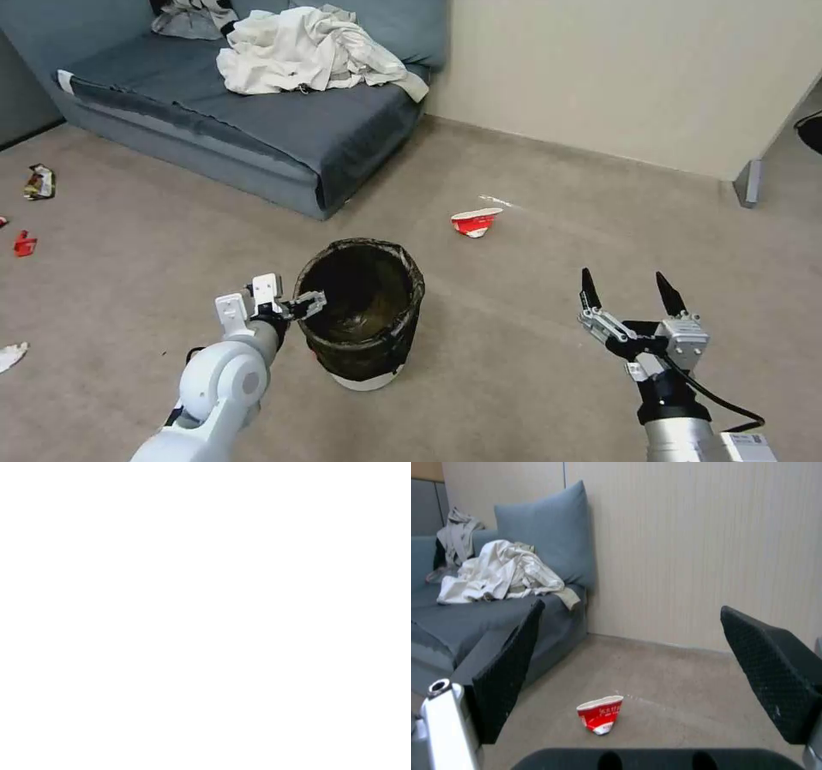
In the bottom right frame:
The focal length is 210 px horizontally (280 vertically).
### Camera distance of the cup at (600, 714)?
about 69.9 cm

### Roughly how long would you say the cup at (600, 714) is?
about 13.0 cm

